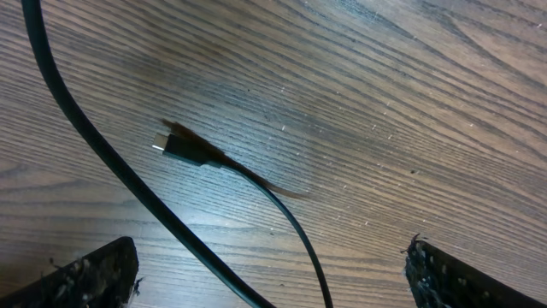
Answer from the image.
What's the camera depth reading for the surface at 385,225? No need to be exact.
0.20 m
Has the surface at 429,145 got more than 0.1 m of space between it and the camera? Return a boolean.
True
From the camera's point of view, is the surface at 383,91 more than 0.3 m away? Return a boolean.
False
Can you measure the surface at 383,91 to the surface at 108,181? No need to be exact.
0.18 m
